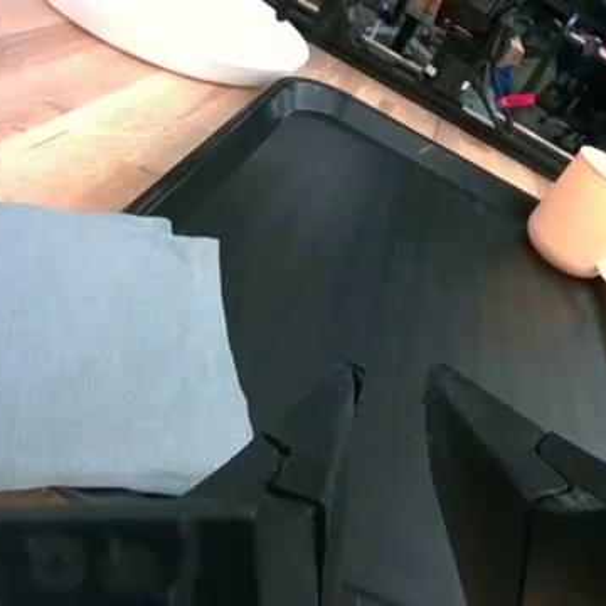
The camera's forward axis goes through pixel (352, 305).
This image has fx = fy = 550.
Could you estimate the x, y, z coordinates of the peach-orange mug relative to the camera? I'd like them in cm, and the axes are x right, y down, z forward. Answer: [20.2, -7.8, 43.9]
